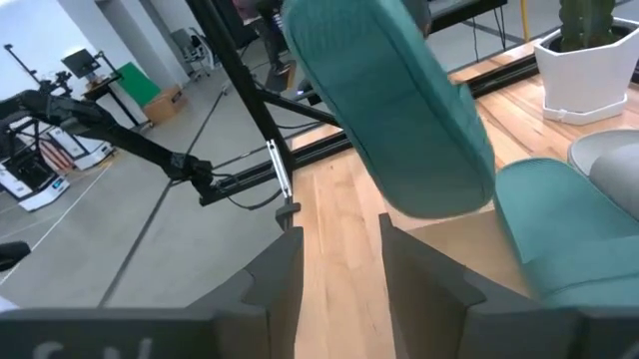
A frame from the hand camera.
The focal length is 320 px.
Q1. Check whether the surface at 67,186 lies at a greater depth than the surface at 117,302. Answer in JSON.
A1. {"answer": true}

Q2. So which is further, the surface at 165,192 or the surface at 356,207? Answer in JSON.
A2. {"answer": "surface at 165,192"}

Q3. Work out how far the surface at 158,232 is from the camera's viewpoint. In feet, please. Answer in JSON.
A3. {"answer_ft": 9.2}

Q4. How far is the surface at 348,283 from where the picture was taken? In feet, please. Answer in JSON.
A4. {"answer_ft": 1.7}

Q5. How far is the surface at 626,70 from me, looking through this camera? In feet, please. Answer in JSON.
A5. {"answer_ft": 1.7}

